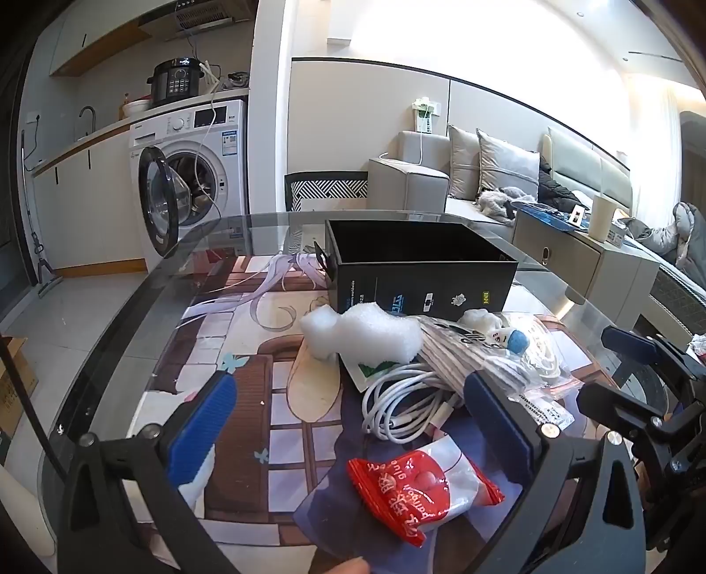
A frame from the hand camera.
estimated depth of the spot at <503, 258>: 250 millimetres
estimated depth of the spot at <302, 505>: 114 millimetres
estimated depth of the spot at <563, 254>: 653 millimetres
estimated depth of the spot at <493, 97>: 1383 millimetres
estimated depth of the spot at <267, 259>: 379 millimetres
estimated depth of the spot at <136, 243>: 1191 millimetres
